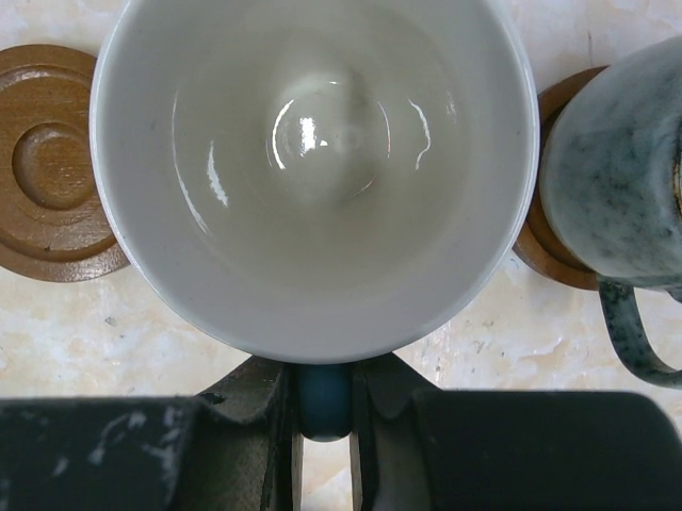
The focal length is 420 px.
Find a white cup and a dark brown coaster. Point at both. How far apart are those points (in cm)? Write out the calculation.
White cup: pixel (315, 164), depth: about 12.3 cm
Dark brown coaster: pixel (58, 238), depth: about 19.9 cm
Offset in the image plane: about 13.0 cm
Depth offset = 19.9 - 12.3 = 7.6 cm
Distance = sqrt(offset in the image plane^2 + depth offset^2) = sqrt(13.0^2 + 7.6^2) = 15.1 cm
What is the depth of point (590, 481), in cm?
3.0
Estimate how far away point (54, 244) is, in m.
0.199
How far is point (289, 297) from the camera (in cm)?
10.0
